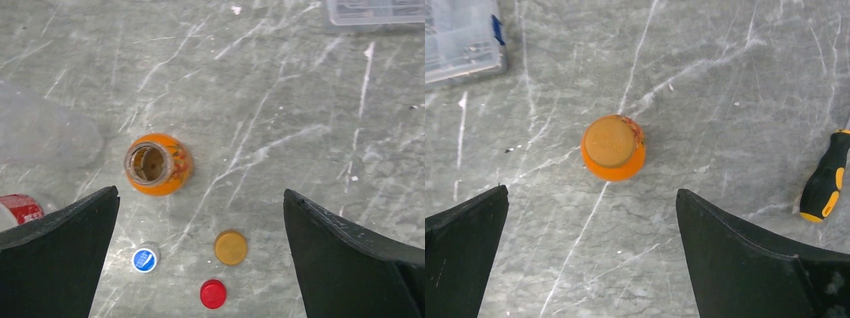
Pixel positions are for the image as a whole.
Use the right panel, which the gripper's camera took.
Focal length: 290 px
State whether the screwdriver located at x=829, y=174 appears left or right of the gripper.
right

Are my fingertips within 0.2 m of the capped orange bottle located at x=614, y=167? Return a boolean.
True

Would moving the gripper 0.2 m in its pointing direction leave it still before the screwdriver located at x=829, y=174? Return a boolean.
False

